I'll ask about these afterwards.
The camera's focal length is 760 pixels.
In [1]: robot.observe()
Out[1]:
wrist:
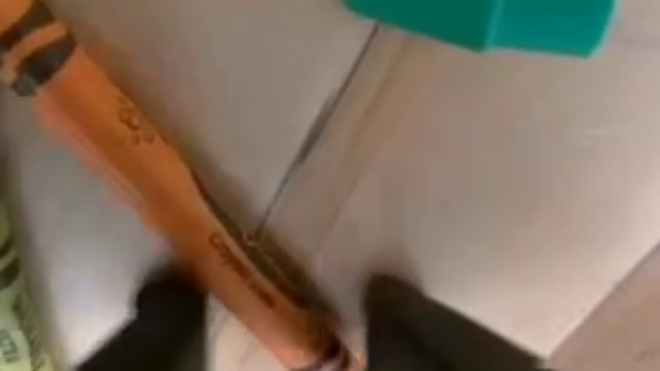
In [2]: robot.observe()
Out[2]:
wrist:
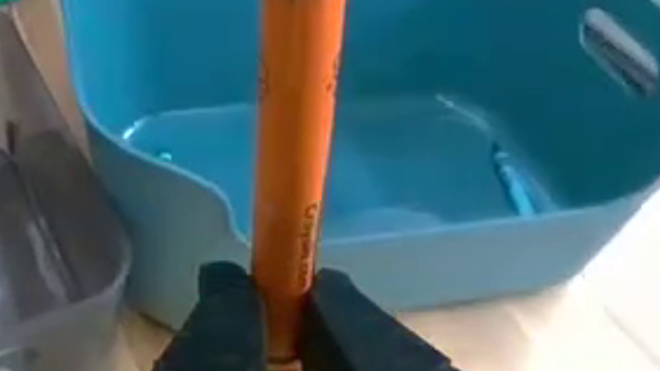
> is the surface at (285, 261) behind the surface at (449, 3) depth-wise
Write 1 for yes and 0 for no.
0
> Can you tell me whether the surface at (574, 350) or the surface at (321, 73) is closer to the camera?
The surface at (321, 73)
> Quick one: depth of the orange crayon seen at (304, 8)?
Approx. 80 mm
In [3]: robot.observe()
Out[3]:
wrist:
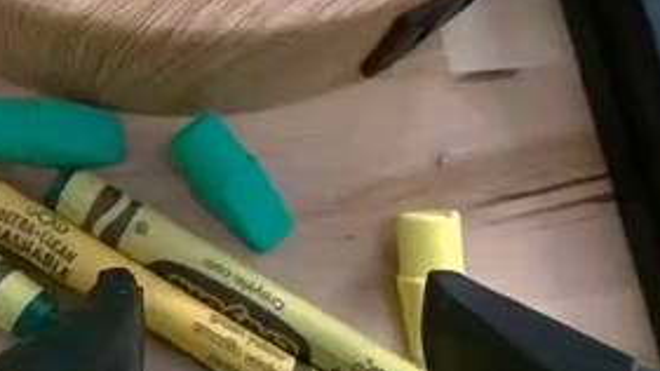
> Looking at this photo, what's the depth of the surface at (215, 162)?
Approx. 123 mm
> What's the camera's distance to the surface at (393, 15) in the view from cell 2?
Approx. 448 mm
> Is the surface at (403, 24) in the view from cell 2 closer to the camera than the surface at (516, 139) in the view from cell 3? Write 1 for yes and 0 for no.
0
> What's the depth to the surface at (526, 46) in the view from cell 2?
Approx. 474 mm
